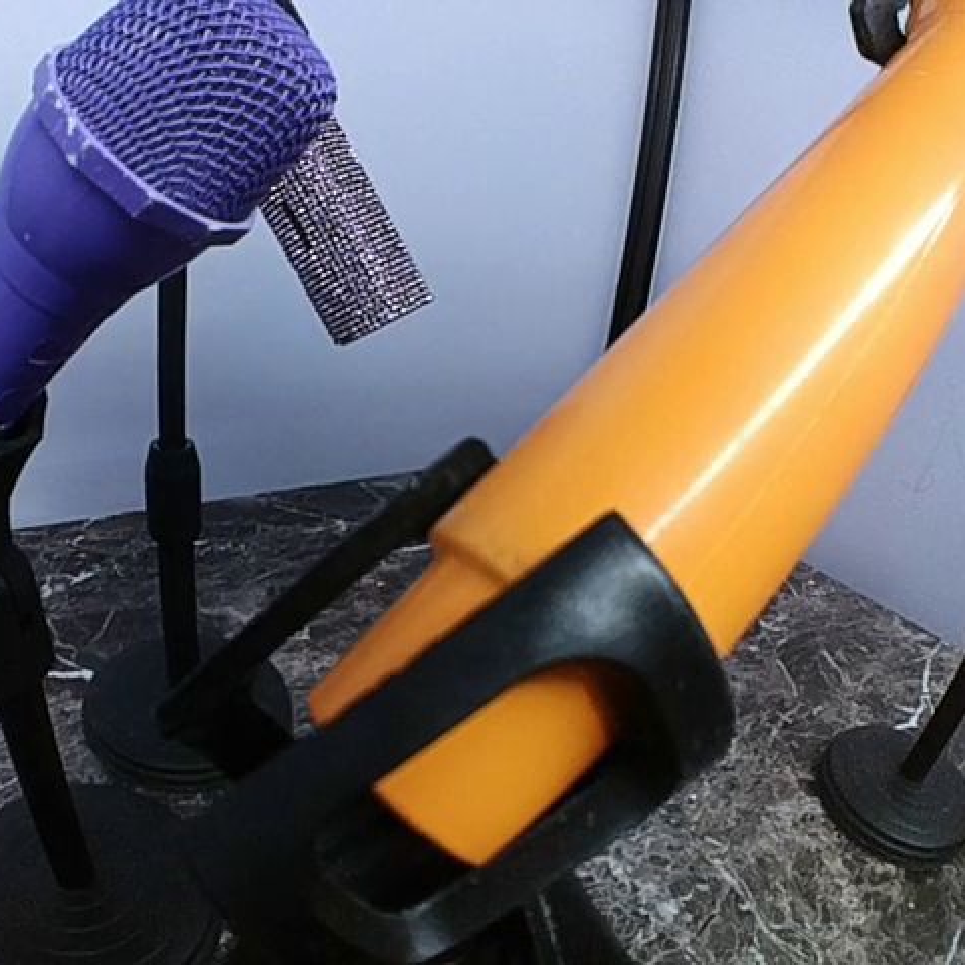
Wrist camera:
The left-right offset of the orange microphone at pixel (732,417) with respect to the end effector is 3 centimetres right.
